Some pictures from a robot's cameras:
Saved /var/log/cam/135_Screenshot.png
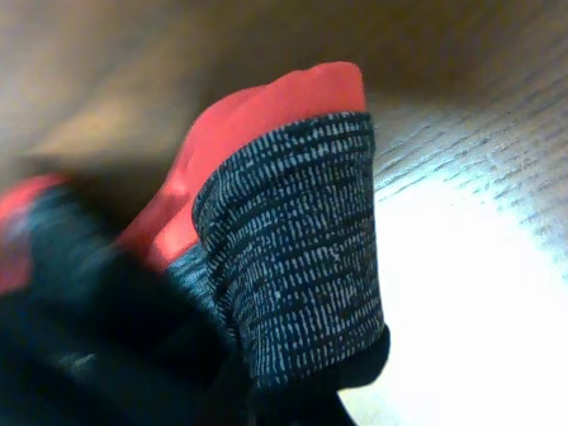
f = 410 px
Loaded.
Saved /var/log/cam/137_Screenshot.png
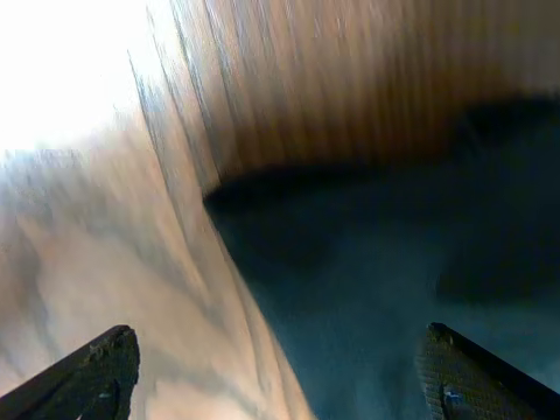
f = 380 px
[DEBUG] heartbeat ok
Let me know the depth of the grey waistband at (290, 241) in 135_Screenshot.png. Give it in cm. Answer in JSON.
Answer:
{"answer_cm": 7.1}
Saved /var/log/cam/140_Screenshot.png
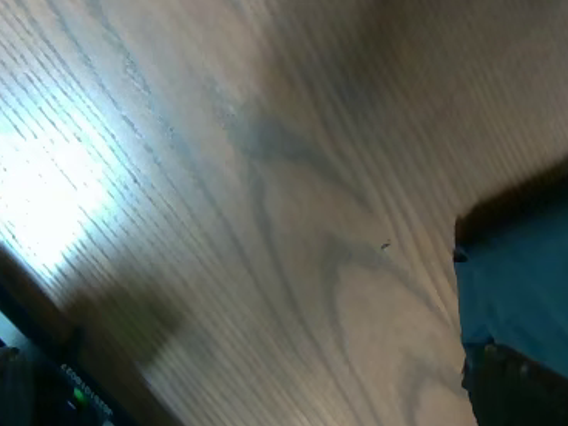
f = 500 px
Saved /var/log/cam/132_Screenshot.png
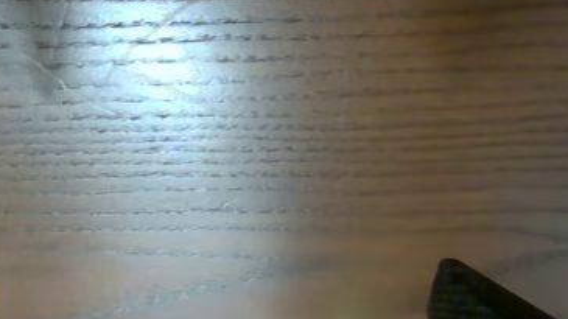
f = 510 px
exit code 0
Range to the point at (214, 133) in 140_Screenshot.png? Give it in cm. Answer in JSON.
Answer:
{"answer_cm": 28.9}
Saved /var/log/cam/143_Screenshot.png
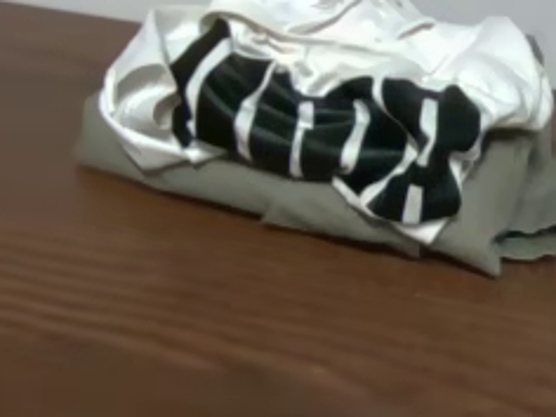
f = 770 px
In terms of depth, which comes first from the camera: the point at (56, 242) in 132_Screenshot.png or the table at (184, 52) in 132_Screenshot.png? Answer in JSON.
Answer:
{"answer": "table at (184, 52) in 132_Screenshot.png"}
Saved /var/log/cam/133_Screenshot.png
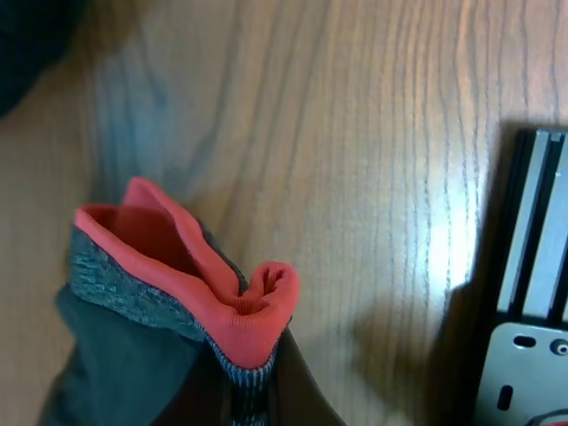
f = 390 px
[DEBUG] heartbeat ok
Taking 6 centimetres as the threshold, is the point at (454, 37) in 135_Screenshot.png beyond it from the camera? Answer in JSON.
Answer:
{"answer": true}
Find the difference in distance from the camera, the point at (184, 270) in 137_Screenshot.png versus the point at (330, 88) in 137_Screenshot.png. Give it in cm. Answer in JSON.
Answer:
{"answer_cm": 2.8}
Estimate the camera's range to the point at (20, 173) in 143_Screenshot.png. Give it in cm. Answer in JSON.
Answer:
{"answer_cm": 46.1}
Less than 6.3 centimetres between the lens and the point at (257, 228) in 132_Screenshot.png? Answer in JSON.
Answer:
{"answer": false}
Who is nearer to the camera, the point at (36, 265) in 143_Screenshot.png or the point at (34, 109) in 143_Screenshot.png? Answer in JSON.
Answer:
{"answer": "point at (36, 265) in 143_Screenshot.png"}
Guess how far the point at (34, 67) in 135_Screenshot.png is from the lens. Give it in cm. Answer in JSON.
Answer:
{"answer_cm": 12.8}
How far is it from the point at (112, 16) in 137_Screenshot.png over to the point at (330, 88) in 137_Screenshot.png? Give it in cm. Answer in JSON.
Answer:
{"answer_cm": 5.6}
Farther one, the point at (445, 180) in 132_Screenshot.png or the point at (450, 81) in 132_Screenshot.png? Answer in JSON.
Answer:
{"answer": "point at (445, 180) in 132_Screenshot.png"}
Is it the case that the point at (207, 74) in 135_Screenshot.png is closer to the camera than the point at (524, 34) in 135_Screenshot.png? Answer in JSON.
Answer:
{"answer": false}
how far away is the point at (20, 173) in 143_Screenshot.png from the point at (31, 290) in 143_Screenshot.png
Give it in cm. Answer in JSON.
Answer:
{"answer_cm": 10.6}
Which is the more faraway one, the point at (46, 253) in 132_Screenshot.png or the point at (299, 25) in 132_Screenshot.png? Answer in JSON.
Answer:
{"answer": "point at (46, 253) in 132_Screenshot.png"}
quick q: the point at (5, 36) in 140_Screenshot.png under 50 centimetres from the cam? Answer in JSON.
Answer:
{"answer": true}
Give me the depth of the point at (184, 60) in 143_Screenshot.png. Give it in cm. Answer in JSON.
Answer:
{"answer_cm": 39.6}
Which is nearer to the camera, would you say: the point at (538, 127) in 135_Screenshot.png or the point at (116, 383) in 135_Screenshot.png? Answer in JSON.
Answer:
{"answer": "point at (538, 127) in 135_Screenshot.png"}
